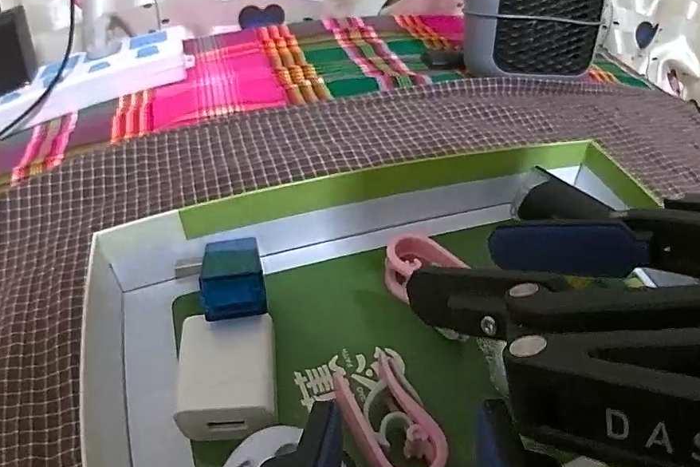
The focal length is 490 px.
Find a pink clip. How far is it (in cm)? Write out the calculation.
Location: (426, 442)
Edge pixels: (359, 447), (426, 411)
Size in pixels = sqrt((426 - 359)^2 + (447 - 411)^2) = 76 px
Actual size: about 2.2 cm
Distance = focal length * actual size / size in pixels = 490 * 2.2 / 76 = 14.2 cm
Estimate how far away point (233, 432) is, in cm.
14.4
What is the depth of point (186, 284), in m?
0.191
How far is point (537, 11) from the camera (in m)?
0.307
